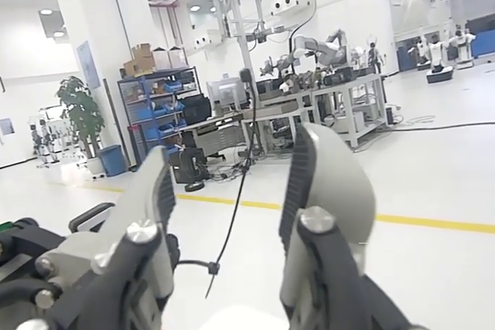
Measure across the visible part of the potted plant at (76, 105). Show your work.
True span ~ 128.8 cm
Opposite edges: (62, 80), (99, 145)
Span in pixels = sqrt((99 - 62)**2 + (145 - 80)**2) = 75 px
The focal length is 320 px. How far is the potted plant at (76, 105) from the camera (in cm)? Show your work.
Distance from the camera = focal length * true span / span in pixels = 320 * 128.8 / 75 = 549.5 cm
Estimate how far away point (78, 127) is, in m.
5.613
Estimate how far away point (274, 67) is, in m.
4.078
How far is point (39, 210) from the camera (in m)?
4.195
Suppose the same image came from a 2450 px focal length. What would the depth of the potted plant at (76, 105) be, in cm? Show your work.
Distance from the camera = focal length * true span / span in pixels = 2450 * 128.8 / 75 = 4207.5 cm
